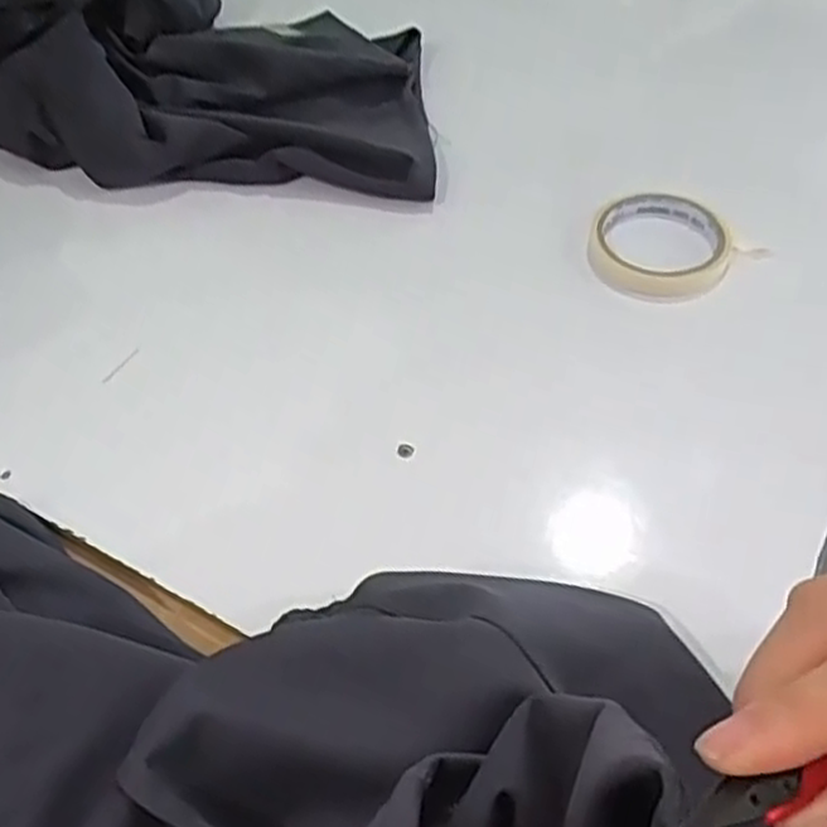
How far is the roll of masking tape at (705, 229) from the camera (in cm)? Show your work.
Edges: (594, 218), (769, 253)
Real span ≈ 11.7 cm
Apparent span = sqrt((769 - 594)^2 + (253 - 218)^2) = 178 px
Focal length ≈ 870 px
Distance = focal length * real span / apparent span = 870 * 11.7 / 178 = 57.2 cm
